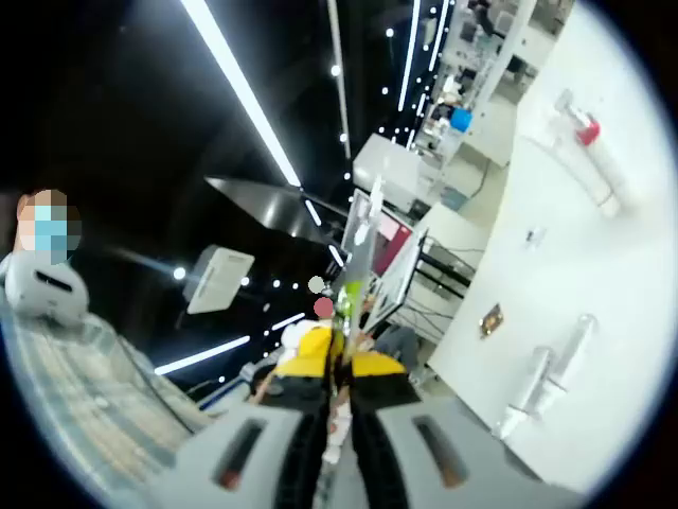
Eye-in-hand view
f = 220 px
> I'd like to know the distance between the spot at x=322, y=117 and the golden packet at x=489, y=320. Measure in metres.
I get 3.7 m.
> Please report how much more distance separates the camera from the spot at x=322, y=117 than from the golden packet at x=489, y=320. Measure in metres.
The spot at x=322, y=117 is farther by 2.8 m.
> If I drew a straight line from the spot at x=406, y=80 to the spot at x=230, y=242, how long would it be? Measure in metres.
Straight line: 5.4 m.
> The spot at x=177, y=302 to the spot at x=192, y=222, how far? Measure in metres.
It's about 1.2 m.
